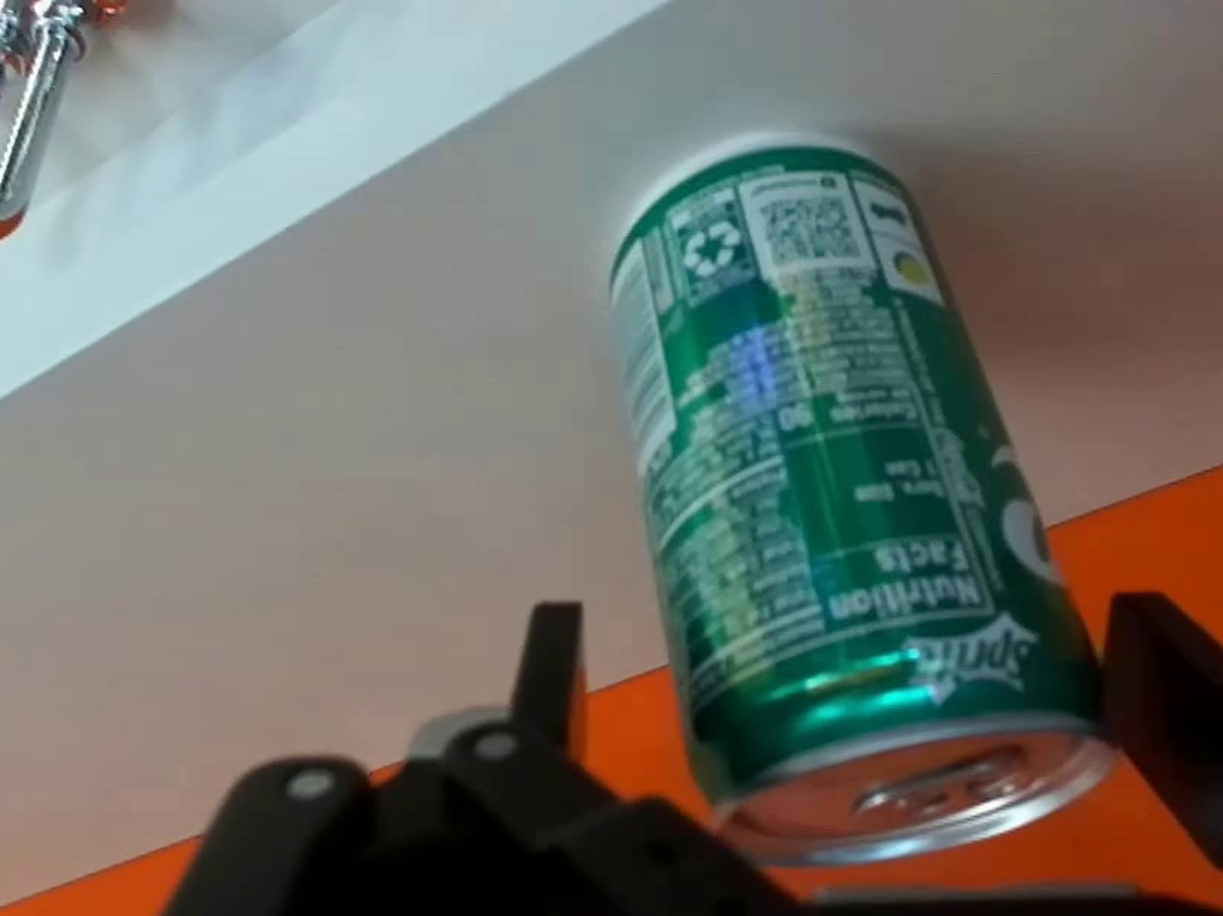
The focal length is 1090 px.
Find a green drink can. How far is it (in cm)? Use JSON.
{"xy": [875, 629], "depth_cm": 13.7}
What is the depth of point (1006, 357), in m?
0.24
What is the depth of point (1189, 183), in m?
0.20
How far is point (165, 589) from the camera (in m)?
0.26
